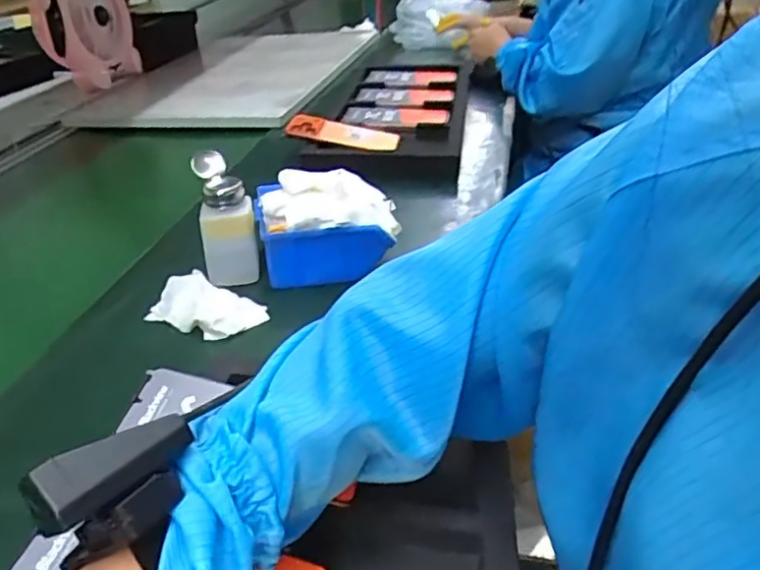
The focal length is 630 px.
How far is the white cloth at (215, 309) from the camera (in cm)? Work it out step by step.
Endpoints: (164, 285), (269, 319)
True size: about 10.5 cm
Size in pixels = sqrt((269 - 164)^2 + (319 - 285)^2) = 110 px
Depth = focal length * true size / size in pixels = 630 * 10.5 / 110 = 60.1 cm
